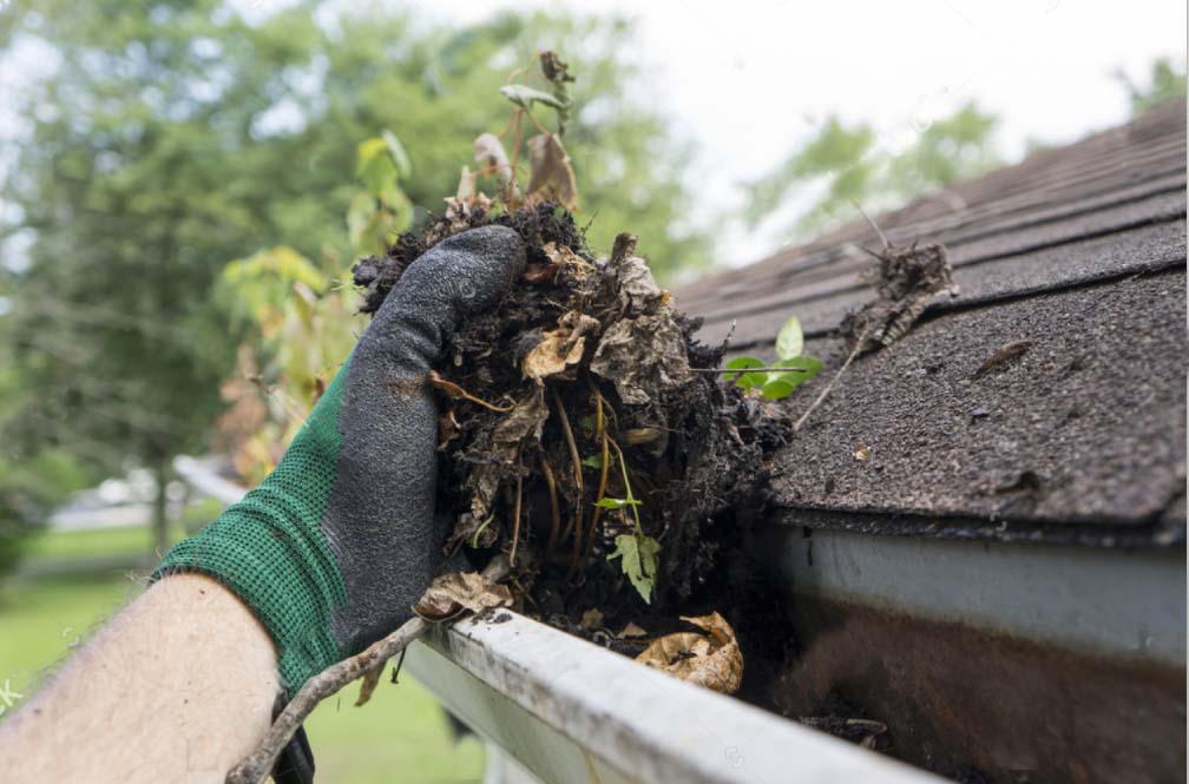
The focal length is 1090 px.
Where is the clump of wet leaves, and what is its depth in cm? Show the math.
Pixel: (588, 414)
Edge pixels: (501, 91), (683, 670)
Size in pixels = √((683 − 501)² + (670 − 91)²) = 607 px
Real size ≈ 24.5 cm
Depth = focal length × real size / size in pixels = 1090 × 24.5 / 607 = 44.0 cm
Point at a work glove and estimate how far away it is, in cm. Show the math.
Pixel: (356, 475)
Edge pixels: (286, 692), (488, 225)
Size in pixels = √((488 − 286)² + (692 − 225)²) = 509 px
Real size ≈ 20.2 cm
Depth = focal length × real size / size in pixels = 1090 × 20.2 / 509 = 43.3 cm
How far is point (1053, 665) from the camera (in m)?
0.319
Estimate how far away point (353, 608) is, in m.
0.429
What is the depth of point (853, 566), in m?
0.377
